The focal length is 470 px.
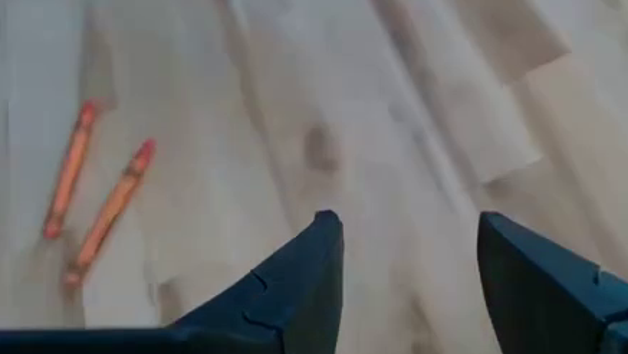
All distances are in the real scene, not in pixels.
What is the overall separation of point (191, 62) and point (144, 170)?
0.260ft

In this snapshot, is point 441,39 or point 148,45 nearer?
point 441,39

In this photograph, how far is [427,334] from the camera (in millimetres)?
221

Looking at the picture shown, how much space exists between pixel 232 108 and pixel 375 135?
9.6 cm

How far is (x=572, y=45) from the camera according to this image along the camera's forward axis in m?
0.245

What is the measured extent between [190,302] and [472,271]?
15.0 centimetres

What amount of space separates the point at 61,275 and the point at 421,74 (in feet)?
0.796

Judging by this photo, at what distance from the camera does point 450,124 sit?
0.253 m

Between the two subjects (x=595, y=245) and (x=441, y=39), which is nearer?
(x=595, y=245)

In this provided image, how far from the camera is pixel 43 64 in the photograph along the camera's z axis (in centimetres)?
36.5

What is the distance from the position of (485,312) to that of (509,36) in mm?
158

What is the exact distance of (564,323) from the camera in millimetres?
65

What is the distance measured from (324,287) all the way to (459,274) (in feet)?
0.539

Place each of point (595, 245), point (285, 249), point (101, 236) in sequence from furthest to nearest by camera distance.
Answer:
point (101, 236)
point (595, 245)
point (285, 249)

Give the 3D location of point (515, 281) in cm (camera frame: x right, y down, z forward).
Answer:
(3.6, 1.9, 8.1)

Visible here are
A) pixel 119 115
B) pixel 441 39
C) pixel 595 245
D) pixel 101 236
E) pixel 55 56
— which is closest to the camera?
pixel 595 245

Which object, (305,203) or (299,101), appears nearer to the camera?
(305,203)

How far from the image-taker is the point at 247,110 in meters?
0.297

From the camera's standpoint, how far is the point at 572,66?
241 millimetres

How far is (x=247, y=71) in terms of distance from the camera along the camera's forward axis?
307 mm

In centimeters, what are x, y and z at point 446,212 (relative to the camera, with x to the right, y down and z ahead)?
(6.9, 1.8, 23.7)

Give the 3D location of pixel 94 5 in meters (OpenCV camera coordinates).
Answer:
(-0.167, -0.132, 0.373)

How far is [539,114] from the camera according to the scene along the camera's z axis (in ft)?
0.783
